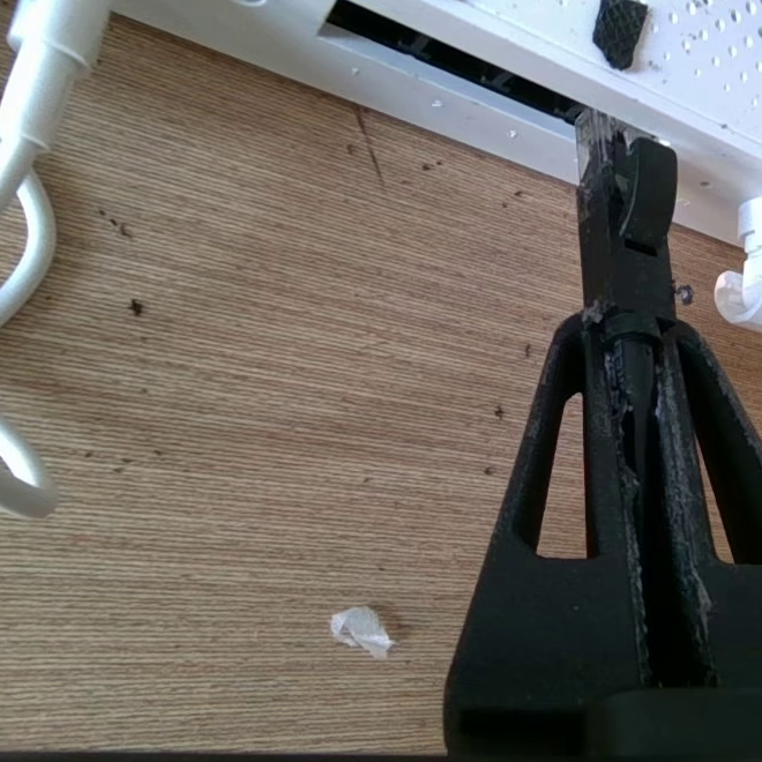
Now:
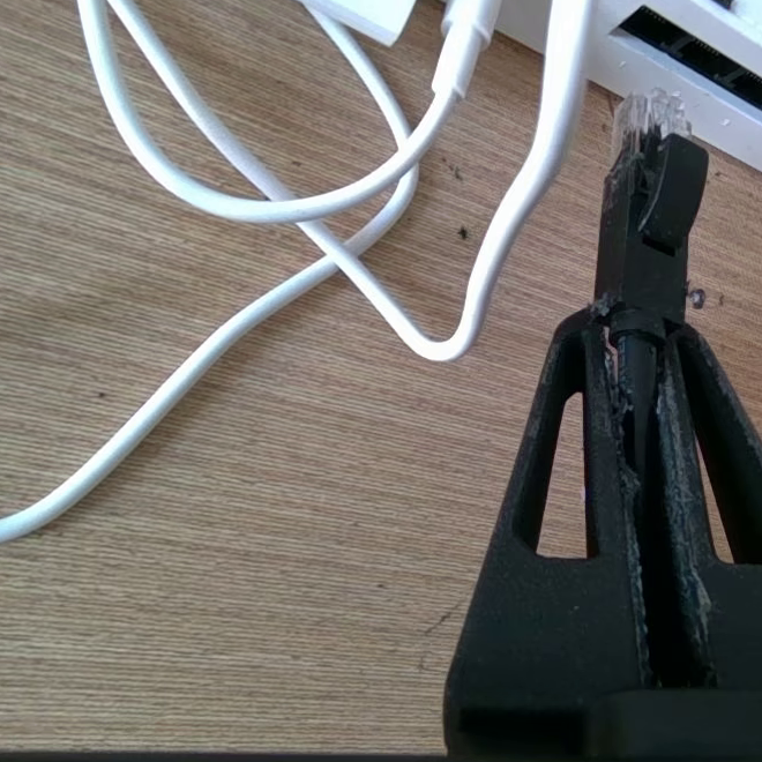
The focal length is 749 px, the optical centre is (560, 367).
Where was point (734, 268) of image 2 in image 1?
[545, 308]
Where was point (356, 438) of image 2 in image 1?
out of view
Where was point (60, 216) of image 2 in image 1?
out of view
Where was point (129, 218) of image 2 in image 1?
out of view
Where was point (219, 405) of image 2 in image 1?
out of view
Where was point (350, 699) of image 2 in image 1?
out of view
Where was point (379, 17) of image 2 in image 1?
out of view
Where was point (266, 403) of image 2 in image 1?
out of view
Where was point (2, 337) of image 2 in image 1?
out of view
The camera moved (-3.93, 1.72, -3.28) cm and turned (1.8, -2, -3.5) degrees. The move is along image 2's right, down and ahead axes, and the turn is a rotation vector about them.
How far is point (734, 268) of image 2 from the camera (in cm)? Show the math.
Match in image 1: (545, 308)
Lens distortion: small
Without the rotation = (545, 308) rotated by (-1.8, 2, 3.5) degrees = (574, 332)
Disparity in x = 574 - 734 = -160 px
Pixels from centre = 574 - 560 = 14 px
Depth = (focal length × move right - pixels from centre × move ahead) / disparity = (749 × (-3.93) - 14 × (-3.28)) / (-160) = (-2943.57 - (-45.92)) / (-160) = -2897.65 / (-160) = 18.1 cm
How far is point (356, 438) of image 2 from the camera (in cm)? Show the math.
Match in image 1: out of view, so can't triangulate
Estimated depth ≈ 13.0 cm
